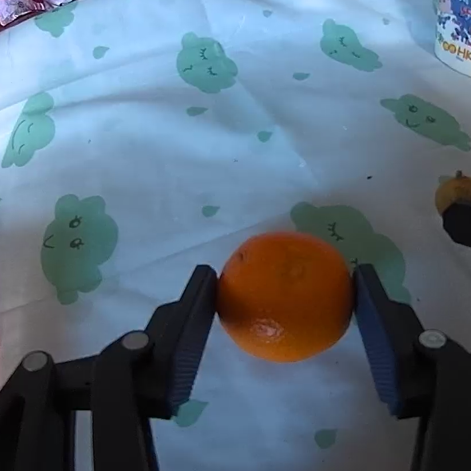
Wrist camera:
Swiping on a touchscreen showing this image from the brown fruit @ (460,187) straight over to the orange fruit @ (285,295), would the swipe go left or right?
left

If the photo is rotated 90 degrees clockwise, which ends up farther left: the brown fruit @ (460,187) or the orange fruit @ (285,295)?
the orange fruit

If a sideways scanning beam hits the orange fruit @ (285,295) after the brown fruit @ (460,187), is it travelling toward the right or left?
left

